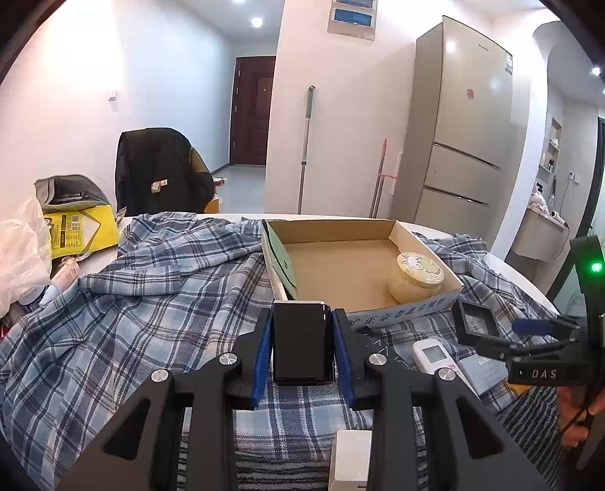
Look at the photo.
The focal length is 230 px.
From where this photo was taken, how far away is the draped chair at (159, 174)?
109.1 centimeters
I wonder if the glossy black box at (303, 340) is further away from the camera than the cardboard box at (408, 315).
No
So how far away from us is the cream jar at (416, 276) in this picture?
24.9 centimeters
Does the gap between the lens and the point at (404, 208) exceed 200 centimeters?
No
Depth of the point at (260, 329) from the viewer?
9.4 centimeters
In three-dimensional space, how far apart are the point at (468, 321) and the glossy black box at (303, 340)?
27.5 centimeters
